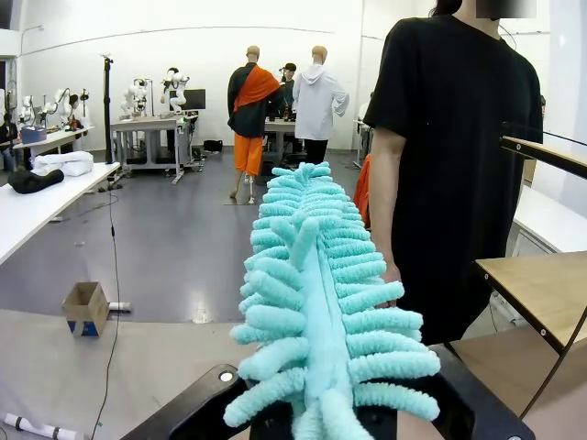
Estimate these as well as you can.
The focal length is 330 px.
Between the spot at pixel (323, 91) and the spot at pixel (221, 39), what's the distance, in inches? I get 123.4 inches.
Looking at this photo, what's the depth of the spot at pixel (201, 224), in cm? The spot at pixel (201, 224) sits about 289.7 centimetres away.
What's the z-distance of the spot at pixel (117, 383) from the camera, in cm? That's 127.7 centimetres.
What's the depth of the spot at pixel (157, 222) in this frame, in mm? Roughly 2897 millimetres from the viewpoint.
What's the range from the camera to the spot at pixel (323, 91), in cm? 277.3 centimetres from the camera.
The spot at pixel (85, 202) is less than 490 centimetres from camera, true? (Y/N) Y
